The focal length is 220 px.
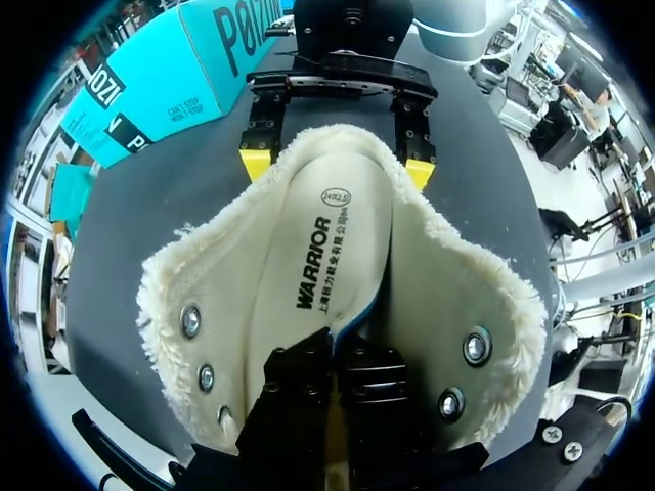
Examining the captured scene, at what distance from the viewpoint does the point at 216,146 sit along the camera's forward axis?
17.4 cm

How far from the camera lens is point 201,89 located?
0.14 metres

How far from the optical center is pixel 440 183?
0.15 meters

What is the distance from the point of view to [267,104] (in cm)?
11.9

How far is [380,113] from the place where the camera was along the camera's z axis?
178 millimetres

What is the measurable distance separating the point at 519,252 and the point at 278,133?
0.687 ft

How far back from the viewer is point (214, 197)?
6.15 inches

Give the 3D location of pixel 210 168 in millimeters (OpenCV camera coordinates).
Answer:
(-114, -77, 166)

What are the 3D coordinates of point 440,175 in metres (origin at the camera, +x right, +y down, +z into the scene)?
(0.088, -0.062, 0.154)

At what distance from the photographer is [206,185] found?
0.527ft

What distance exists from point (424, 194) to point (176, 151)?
0.848ft

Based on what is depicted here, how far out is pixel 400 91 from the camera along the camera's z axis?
11.5 centimetres

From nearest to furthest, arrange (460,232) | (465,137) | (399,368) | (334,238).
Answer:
(399,368)
(334,238)
(460,232)
(465,137)

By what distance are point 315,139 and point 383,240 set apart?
0.238ft

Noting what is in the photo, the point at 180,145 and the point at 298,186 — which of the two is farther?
the point at 180,145

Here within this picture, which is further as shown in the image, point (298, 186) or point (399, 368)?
point (298, 186)

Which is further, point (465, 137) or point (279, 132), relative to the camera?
point (465, 137)

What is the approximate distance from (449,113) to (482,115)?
0.196ft

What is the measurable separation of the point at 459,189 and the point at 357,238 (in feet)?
0.35

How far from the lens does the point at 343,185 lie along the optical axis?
0.12m

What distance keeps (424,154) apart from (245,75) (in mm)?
242

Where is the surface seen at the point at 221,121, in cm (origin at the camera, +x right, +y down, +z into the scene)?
(-12.5, -14.6, 18.6)

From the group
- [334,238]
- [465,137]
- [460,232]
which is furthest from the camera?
[465,137]
